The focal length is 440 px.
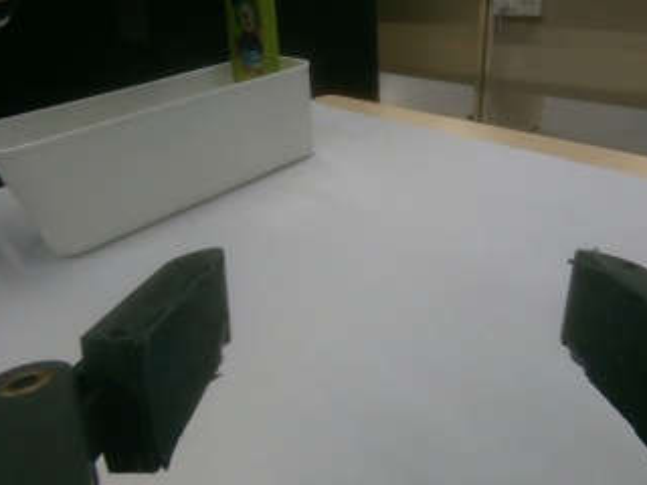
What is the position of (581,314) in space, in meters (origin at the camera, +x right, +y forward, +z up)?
(0.055, 0.089, -0.015)

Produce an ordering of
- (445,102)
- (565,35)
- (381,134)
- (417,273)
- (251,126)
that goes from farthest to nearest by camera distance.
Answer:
(445,102) → (565,35) → (381,134) → (251,126) → (417,273)

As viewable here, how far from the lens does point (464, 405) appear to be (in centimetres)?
20.5

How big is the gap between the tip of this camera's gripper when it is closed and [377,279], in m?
0.181

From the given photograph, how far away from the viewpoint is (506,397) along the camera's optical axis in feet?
0.672

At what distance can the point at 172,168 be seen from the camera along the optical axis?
14.78 inches

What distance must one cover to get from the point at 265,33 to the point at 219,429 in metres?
0.354

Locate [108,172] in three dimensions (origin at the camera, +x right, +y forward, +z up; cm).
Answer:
(-16.2, 34.4, 5.3)

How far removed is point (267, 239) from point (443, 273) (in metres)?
0.139

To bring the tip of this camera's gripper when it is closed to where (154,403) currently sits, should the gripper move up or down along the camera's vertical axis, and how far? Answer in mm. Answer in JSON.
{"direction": "down", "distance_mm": 18}

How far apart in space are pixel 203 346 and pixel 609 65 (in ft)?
5.774

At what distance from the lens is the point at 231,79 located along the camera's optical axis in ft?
1.583

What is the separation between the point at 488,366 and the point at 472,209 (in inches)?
6.37

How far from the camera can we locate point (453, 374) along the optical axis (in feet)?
0.721

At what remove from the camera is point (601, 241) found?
29.3cm

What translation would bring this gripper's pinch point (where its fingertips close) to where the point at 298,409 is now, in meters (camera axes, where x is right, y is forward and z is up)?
(-0.029, 0.104, -0.075)

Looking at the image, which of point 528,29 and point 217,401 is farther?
point 528,29

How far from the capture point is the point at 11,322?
0.300 m

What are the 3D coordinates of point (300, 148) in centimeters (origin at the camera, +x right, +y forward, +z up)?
(-2.3, 45.3, 9.6)

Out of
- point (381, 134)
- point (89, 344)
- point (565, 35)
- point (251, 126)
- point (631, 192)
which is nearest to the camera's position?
point (89, 344)

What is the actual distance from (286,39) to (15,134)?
86.5 centimetres

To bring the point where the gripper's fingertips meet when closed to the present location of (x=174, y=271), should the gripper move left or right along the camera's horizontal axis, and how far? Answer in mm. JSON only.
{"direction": "left", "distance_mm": 45}

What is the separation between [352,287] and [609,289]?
0.690ft

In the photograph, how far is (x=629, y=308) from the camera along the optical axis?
0.248ft

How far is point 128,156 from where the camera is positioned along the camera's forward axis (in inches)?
13.73

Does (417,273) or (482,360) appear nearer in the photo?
(482,360)
